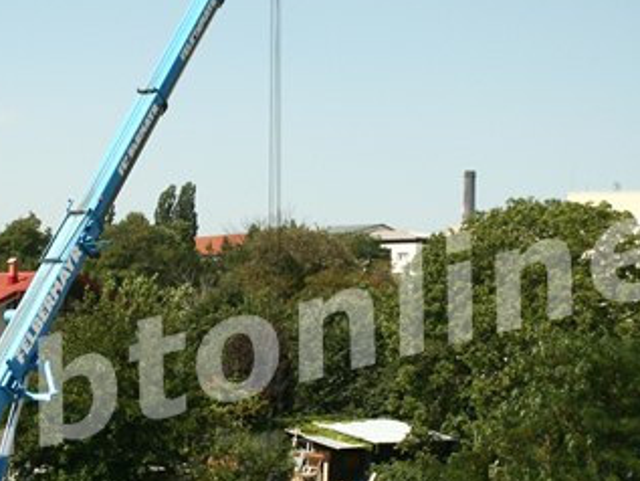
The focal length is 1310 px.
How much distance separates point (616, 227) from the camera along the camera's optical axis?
38005mm

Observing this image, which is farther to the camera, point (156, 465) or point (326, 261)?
point (326, 261)

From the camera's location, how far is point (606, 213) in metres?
39.2

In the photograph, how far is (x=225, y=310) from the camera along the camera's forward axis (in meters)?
48.7

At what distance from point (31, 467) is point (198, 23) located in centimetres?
1428

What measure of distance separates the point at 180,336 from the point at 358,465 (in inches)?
403

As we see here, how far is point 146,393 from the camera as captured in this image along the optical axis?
31672 millimetres

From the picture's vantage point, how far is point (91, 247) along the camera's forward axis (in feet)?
68.5

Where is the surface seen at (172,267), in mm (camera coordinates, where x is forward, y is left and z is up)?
(78345, 8851, -1635)

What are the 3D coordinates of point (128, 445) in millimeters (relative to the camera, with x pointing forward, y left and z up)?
(31777, 4722, -5042)

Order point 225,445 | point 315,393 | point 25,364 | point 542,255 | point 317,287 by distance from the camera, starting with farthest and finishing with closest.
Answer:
point 317,287 > point 315,393 > point 542,255 > point 225,445 > point 25,364

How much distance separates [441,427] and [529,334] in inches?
206

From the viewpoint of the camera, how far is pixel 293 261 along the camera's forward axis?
67.5 meters

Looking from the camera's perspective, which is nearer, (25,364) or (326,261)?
(25,364)

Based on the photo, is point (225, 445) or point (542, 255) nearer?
point (225, 445)

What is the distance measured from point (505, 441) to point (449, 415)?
16.5 meters

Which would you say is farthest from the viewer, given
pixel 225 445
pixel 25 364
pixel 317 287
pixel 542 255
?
pixel 317 287

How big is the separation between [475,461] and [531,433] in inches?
45.2

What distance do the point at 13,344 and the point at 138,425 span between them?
39.3 feet

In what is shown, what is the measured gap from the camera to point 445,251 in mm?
40831

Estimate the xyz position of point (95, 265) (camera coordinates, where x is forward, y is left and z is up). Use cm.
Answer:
(7599, 1309, -146)

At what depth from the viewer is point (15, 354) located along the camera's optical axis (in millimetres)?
19831

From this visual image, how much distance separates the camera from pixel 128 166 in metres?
21.4
